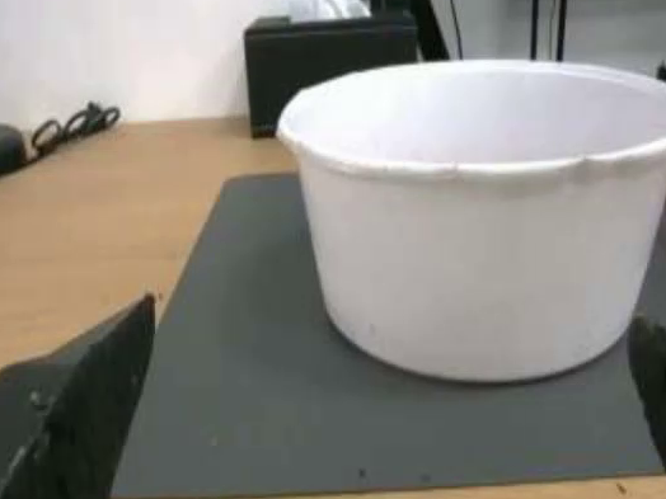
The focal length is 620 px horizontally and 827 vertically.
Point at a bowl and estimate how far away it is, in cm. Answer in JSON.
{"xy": [483, 196], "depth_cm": 26.2}
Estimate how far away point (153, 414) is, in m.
0.312
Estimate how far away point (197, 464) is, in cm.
28.1
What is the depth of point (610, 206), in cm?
27.4
